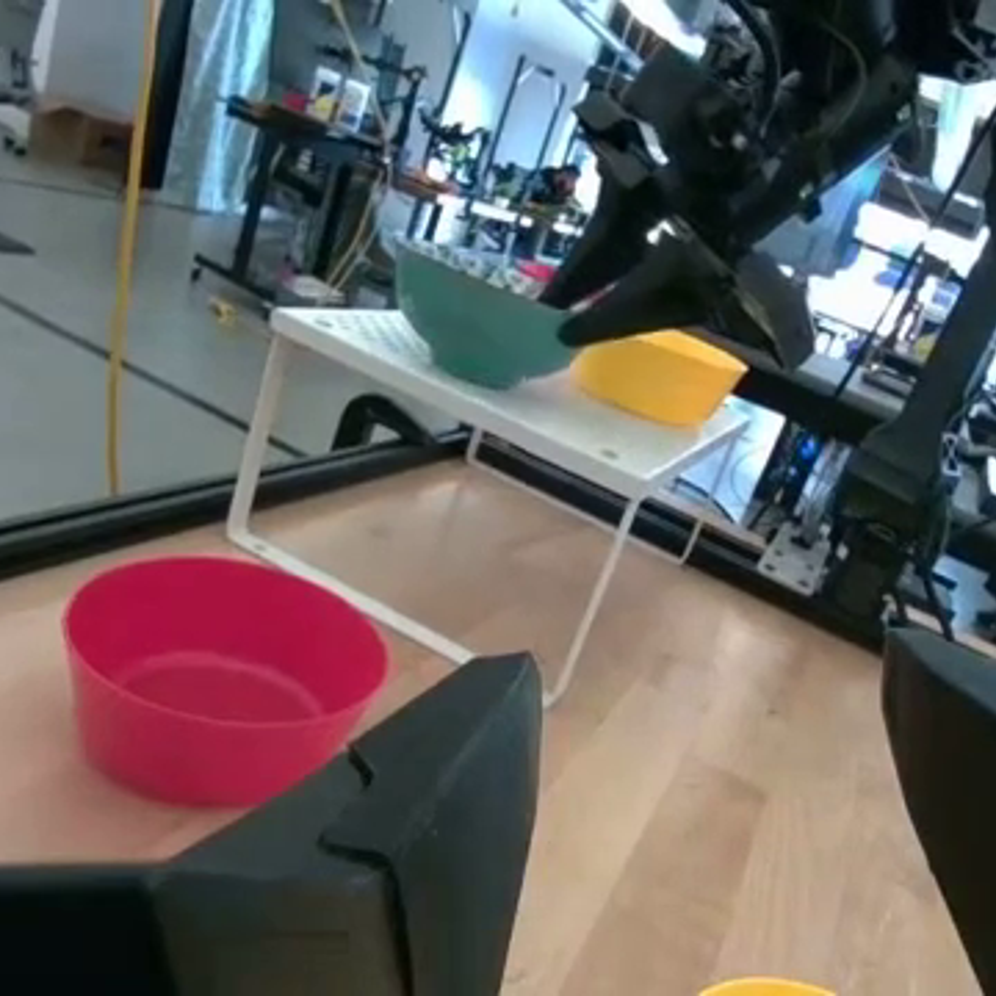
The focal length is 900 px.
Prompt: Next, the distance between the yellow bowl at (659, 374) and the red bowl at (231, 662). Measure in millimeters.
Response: 281 mm

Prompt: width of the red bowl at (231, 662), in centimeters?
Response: 11.1 cm wide.

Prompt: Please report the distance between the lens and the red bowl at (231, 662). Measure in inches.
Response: 15.5 in.

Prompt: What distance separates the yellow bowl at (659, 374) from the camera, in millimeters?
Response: About 533 mm.

